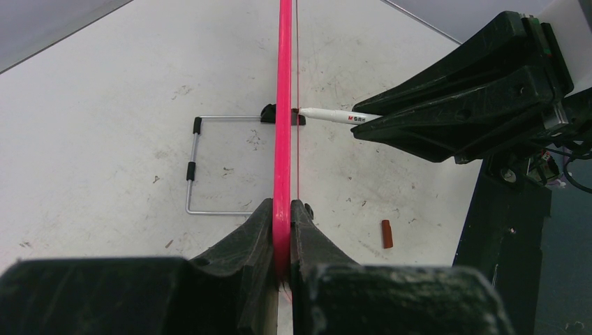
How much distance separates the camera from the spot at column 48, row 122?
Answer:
16.4 in.
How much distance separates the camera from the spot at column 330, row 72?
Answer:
22.2 in.
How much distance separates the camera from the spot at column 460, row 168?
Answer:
20.6 in.
